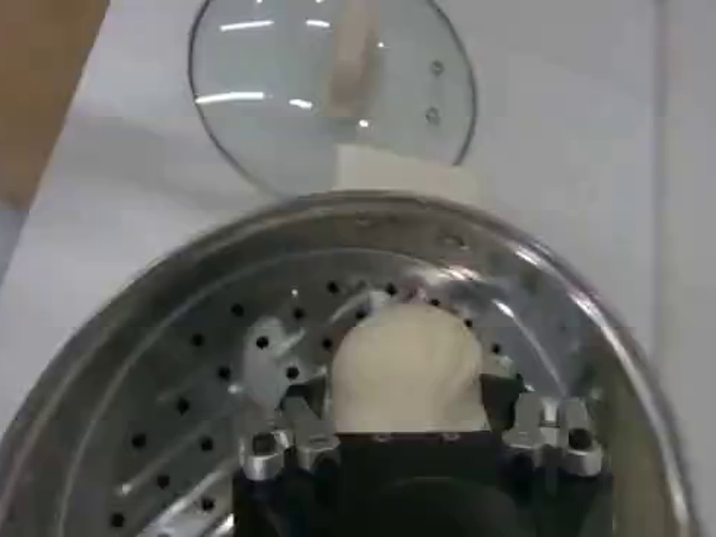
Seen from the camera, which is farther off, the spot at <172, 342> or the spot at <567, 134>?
spot at <567, 134>

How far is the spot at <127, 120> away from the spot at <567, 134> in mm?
451

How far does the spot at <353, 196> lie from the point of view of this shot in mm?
209

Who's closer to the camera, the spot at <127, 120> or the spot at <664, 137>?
spot at <127, 120>

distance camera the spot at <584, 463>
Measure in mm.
120

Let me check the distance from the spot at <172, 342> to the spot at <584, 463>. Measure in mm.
200

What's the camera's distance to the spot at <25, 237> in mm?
389

